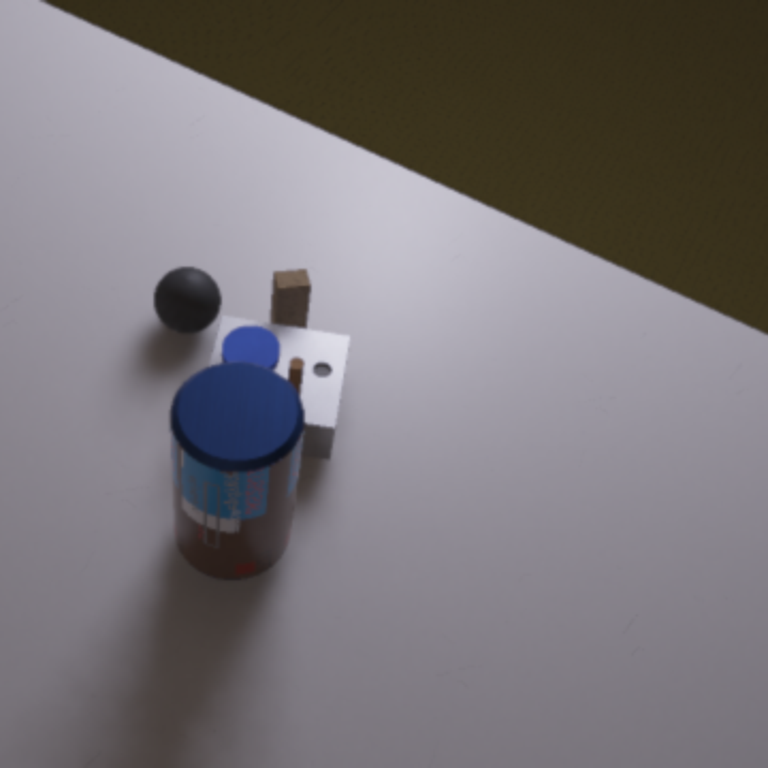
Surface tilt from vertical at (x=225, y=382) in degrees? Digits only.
90
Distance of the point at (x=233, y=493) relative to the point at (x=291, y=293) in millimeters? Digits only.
182
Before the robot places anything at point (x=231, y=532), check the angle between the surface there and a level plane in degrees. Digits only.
90
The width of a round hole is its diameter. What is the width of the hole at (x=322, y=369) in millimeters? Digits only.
13
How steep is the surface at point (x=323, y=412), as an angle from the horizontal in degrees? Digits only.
0
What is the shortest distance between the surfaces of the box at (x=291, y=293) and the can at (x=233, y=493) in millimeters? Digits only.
106
